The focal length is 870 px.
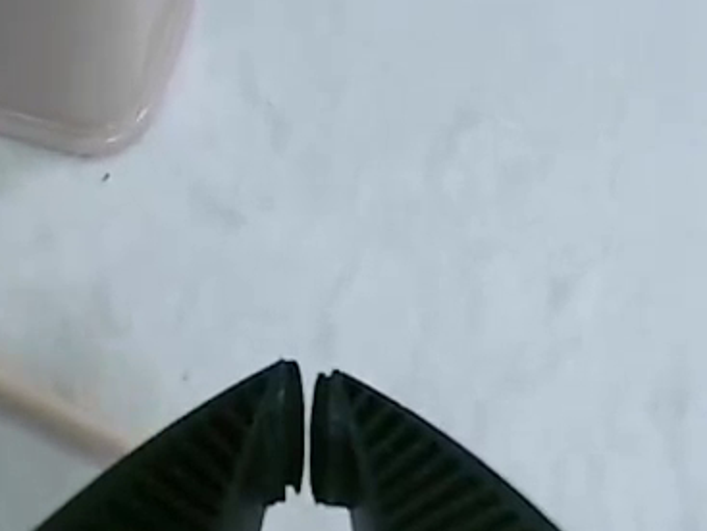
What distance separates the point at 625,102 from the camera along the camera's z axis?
276mm

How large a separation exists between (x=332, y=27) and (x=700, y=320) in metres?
0.139

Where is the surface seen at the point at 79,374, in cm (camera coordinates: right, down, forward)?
(-6.5, 2.6, 20.6)

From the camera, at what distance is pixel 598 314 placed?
23.8 centimetres

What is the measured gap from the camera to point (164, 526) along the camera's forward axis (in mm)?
99

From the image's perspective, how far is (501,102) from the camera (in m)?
0.267

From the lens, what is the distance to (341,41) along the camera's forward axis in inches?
10.50

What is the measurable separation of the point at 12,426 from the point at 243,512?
0.110m

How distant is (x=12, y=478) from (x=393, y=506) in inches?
4.79

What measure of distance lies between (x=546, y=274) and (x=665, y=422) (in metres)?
0.050

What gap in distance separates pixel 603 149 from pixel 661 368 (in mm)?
71

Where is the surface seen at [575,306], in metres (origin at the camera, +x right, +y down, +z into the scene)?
(0.061, 0.011, 0.238)

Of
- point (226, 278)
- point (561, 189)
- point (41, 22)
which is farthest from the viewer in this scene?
point (561, 189)

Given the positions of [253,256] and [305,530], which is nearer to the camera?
[305,530]

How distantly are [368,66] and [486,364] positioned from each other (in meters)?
0.099

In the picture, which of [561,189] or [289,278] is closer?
[289,278]

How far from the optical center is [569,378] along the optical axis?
228 mm

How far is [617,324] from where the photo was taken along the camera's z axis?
0.782ft

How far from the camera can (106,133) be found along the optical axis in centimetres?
23.2

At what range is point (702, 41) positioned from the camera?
0.294m

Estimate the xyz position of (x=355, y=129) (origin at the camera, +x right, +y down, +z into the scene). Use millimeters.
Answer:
(1, -39, 252)

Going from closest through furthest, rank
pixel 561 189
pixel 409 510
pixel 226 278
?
pixel 409 510 < pixel 226 278 < pixel 561 189
